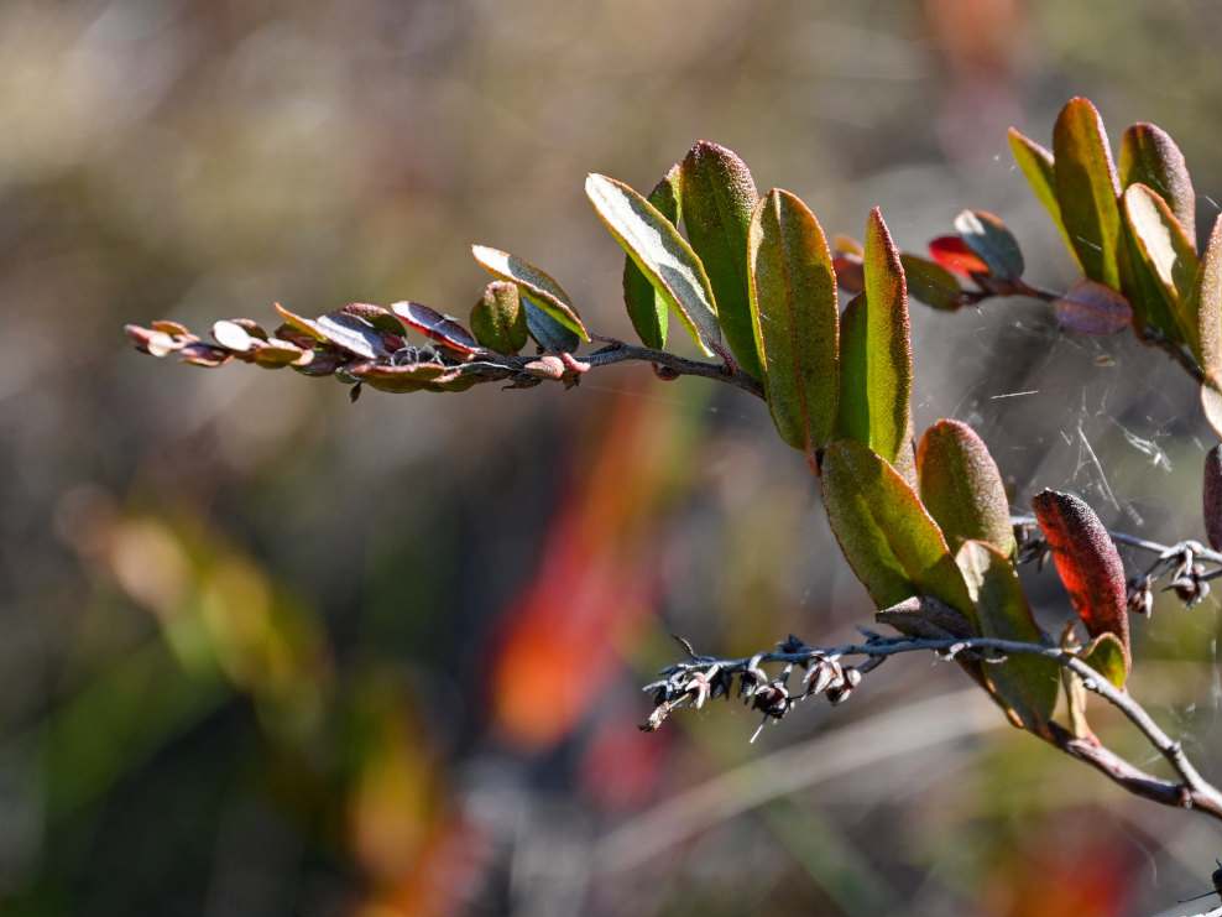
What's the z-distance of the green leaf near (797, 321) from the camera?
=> 5.6 in.
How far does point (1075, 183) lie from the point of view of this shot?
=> 6.5 in.
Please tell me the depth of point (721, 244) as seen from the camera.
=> 5.9 in.
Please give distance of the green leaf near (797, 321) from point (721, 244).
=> 0.6 in.
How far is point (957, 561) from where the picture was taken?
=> 5.6 in.
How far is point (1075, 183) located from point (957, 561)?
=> 2.1 in.
